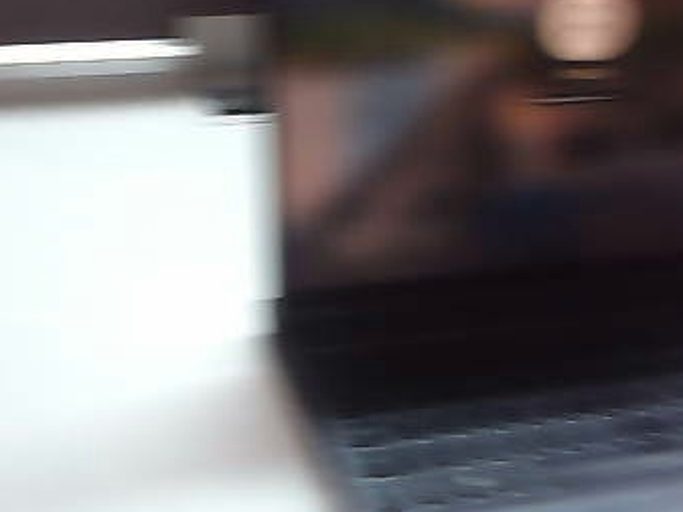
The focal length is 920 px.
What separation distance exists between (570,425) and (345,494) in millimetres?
123

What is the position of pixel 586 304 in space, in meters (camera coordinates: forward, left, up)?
(0.549, -0.140, -0.028)

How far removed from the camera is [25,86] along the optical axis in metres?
0.776

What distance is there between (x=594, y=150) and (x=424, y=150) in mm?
101

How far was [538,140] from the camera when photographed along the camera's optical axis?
0.508m

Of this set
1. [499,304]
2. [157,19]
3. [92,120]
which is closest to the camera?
[499,304]

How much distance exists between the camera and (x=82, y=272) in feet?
1.820

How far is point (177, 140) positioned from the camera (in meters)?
0.719

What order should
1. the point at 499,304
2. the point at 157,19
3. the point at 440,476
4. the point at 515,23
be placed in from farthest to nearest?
the point at 157,19 → the point at 499,304 → the point at 515,23 → the point at 440,476

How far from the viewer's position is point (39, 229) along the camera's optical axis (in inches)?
23.19

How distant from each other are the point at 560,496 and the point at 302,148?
0.661 ft

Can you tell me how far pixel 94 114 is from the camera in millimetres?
743

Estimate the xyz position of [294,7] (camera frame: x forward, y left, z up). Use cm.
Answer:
(43.4, 2.2, 11.8)

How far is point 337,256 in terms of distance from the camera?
0.492 meters

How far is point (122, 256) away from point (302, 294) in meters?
0.145

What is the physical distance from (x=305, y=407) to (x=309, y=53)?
0.172 m

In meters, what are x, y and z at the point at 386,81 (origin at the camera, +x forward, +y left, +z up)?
(0.464, -0.022, 0.087)

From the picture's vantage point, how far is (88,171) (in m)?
0.662

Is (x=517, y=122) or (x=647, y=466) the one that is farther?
(x=517, y=122)

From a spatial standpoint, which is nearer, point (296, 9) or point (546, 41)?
point (296, 9)

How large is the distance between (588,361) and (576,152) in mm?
113

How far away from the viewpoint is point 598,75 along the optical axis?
1.657 ft

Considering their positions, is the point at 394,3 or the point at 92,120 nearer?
the point at 394,3
